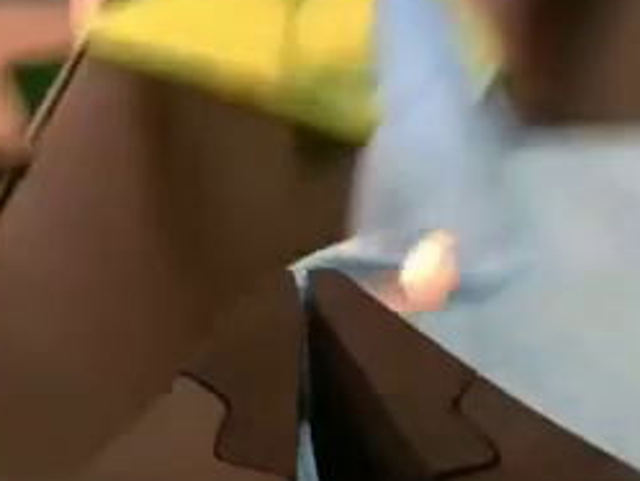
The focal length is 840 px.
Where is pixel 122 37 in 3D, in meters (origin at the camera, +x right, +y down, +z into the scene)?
(-0.128, -0.131, 0.522)

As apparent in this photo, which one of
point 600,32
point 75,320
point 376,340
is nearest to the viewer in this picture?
point 376,340

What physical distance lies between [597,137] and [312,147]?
0.434 feet

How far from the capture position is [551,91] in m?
0.431

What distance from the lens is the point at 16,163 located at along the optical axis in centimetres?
44.3

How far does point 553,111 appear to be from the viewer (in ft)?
1.368

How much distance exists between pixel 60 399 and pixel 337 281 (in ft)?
0.789

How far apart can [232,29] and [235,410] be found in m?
0.459

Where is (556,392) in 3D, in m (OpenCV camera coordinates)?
(0.077, 0.049, 0.293)

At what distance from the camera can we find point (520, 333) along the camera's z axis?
1.030 ft

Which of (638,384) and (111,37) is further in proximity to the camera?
(111,37)

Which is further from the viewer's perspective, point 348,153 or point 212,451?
point 348,153

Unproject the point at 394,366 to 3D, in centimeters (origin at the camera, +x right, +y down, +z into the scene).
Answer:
(0.6, 1.1, 7.9)

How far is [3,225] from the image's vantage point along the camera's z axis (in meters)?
0.402

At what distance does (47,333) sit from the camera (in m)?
0.341

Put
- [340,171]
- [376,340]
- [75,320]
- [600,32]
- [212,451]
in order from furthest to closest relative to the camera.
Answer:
[600,32] > [340,171] > [75,320] > [376,340] > [212,451]

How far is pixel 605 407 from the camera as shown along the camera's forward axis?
0.287 metres

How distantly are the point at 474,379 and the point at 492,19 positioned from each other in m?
0.455

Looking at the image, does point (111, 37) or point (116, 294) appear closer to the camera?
point (116, 294)

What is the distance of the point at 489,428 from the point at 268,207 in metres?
0.324

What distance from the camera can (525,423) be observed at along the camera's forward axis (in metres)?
0.070

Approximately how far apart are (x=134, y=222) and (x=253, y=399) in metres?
0.331

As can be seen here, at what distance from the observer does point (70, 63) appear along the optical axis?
53.0cm
